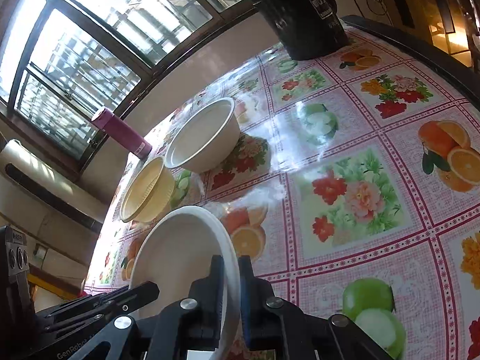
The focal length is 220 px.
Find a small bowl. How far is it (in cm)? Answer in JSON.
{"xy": [153, 192], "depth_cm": 33.3}
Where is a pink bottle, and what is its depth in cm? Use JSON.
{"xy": [105, 120], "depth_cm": 53.7}
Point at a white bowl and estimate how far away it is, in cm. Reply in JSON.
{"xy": [174, 255], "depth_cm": 18.0}
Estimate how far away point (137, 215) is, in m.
0.340
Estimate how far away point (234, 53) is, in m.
1.016
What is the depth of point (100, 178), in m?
1.852
